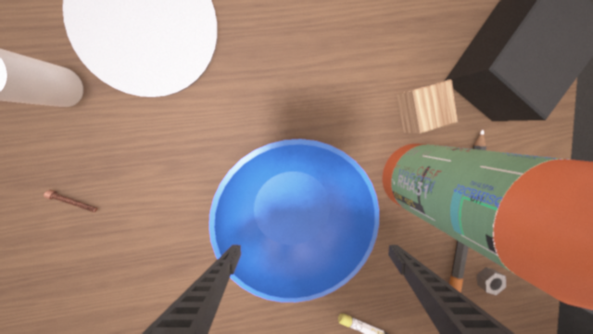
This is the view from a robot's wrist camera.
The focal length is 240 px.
[request] Looking at this photo, what's the depth of the block located at (x=427, y=108)? (in cm) Just the number.
[reply] 17.1
[request] In this photo, does the spot at (x=309, y=185) lie less than 10 cm from the point the shot was taken from?
[reply] No
[request] How far from the bowl located at (x=296, y=220) is the bottle located at (x=505, y=210)? (in cm) Just the number.
[reply] 12.9
[request] Calculate the distance from the nut located at (x=495, y=284) to the bolt located at (x=63, y=199). (in cm) Just the number.
[reply] 35.9
[request] Which is closer to where the photo was taken from, the spot at (x=318, y=302) or the cylinder located at (x=37, y=82)?
[reply] cylinder located at (x=37, y=82)
